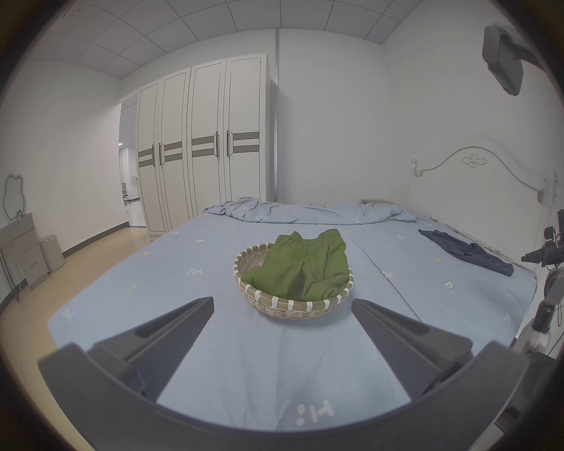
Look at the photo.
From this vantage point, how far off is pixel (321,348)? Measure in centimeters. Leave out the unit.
22.0
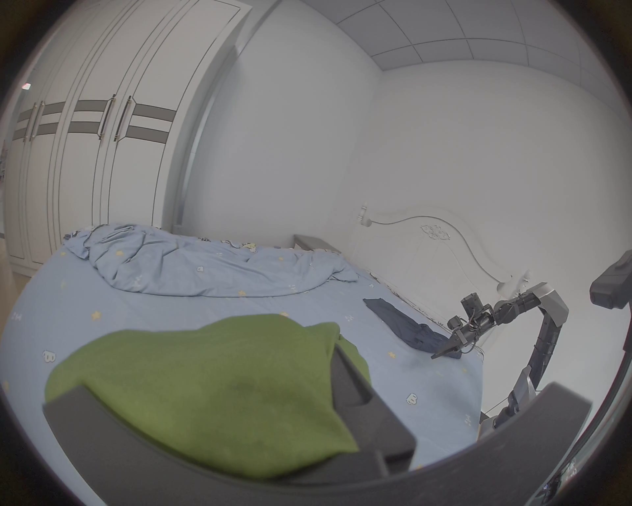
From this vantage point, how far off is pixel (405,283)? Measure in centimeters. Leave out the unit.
121.3
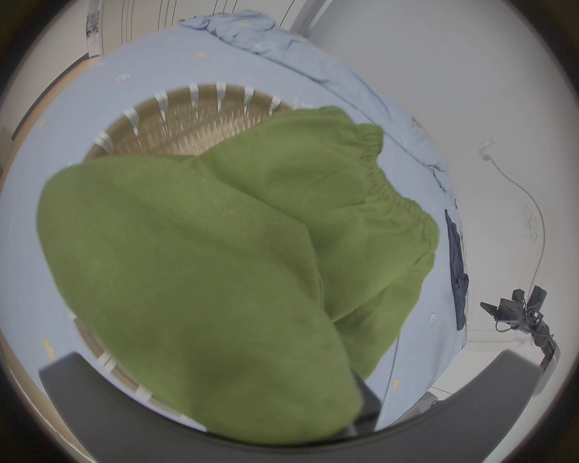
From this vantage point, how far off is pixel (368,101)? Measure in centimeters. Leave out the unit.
41.6
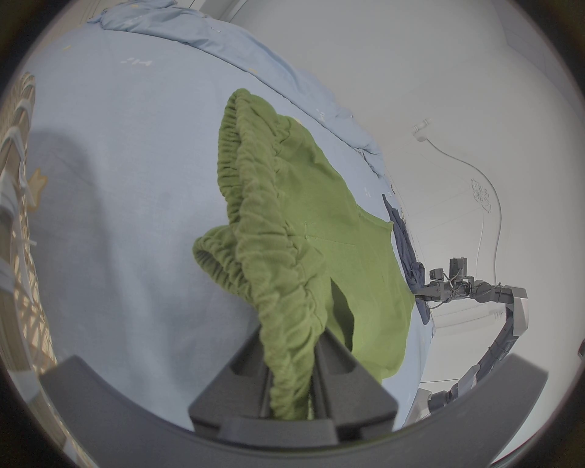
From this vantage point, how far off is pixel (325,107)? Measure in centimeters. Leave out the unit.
42.8
